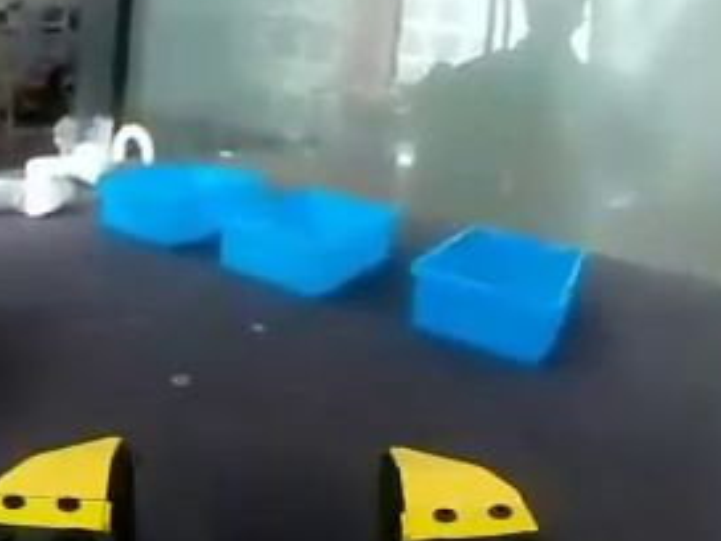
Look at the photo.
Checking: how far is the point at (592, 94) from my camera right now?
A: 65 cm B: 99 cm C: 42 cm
A
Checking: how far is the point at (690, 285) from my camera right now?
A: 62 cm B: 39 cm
A
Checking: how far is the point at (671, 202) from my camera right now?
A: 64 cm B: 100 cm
A
